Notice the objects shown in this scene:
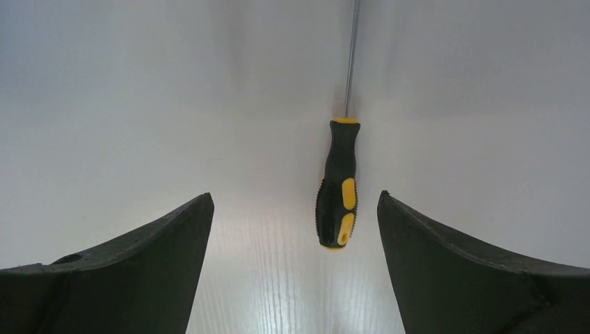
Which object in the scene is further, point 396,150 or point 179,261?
point 396,150

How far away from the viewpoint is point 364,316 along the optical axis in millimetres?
238

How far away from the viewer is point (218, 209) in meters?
0.210

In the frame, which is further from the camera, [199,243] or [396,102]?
[396,102]

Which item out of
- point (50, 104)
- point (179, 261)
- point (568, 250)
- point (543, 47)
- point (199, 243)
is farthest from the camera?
point (568, 250)

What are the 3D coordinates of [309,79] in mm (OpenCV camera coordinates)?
(7, -52, 178)

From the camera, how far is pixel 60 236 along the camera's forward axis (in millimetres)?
223

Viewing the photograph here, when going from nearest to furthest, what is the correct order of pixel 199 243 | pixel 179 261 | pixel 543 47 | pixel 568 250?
1. pixel 179 261
2. pixel 199 243
3. pixel 543 47
4. pixel 568 250

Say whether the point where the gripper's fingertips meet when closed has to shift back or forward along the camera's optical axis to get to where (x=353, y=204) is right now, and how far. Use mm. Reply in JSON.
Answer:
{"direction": "forward", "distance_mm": 33}

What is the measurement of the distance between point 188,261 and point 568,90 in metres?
0.225

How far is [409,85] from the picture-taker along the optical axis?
177 mm

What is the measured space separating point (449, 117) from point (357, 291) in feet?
0.468

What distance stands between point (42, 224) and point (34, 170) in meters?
0.043

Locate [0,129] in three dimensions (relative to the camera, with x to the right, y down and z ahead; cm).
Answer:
(-19.6, -2.5, 19.6)

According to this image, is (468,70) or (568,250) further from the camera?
(568,250)

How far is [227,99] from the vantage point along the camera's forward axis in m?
0.183

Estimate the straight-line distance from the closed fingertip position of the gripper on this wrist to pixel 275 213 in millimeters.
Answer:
63

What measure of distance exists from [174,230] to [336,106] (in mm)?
120

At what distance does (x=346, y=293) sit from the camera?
0.757ft

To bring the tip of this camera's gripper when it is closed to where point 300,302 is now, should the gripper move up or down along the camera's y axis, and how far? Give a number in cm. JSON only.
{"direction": "down", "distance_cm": 8.9}

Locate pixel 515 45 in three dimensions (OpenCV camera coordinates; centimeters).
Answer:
(12.3, -6.8, 16.7)

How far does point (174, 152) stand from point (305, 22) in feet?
0.376

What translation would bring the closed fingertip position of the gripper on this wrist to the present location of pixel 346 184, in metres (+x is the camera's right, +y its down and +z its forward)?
(0.030, -0.007, 0.029)

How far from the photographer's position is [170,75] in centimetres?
18.0

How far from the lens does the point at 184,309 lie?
10.9cm

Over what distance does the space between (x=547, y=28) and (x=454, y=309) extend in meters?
0.171

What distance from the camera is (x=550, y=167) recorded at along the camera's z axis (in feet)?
0.626
